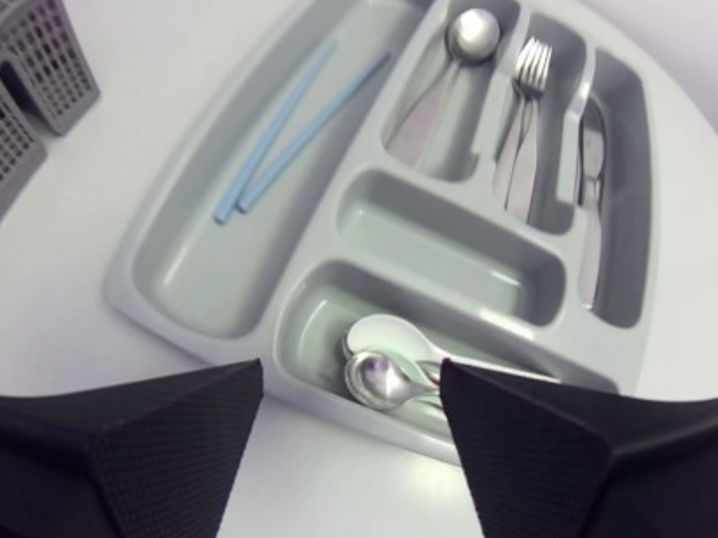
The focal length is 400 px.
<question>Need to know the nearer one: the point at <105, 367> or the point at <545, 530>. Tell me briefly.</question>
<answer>The point at <545, 530> is the nearer one.</answer>
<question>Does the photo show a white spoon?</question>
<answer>Yep</answer>
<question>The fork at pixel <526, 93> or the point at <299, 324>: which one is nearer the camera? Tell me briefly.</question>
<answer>Going with the point at <299, 324>.</answer>
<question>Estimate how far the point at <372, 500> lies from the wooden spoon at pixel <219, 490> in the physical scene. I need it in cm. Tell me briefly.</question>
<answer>I don't see a wooden spoon.</answer>
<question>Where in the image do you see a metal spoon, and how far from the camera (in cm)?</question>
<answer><386, 386>, 18.5 centimetres</answer>
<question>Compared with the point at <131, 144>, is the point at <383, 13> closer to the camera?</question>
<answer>Nope</answer>
